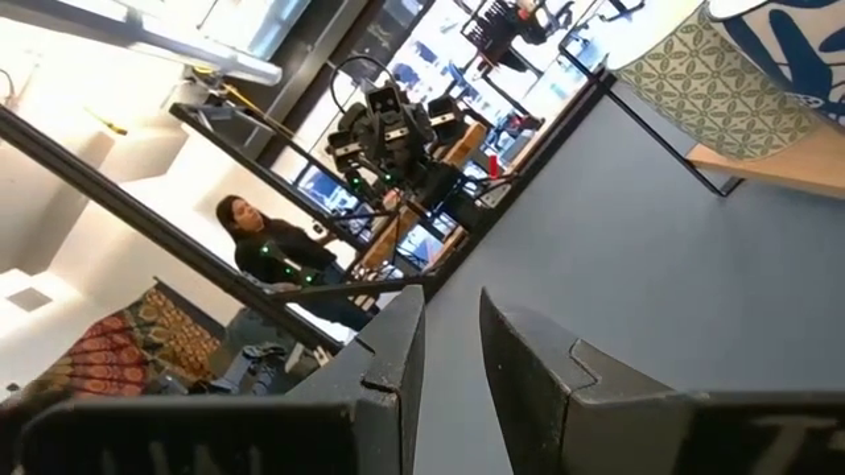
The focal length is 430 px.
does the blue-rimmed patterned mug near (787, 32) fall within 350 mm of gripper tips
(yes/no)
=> yes
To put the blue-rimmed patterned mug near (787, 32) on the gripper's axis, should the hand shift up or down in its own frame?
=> up
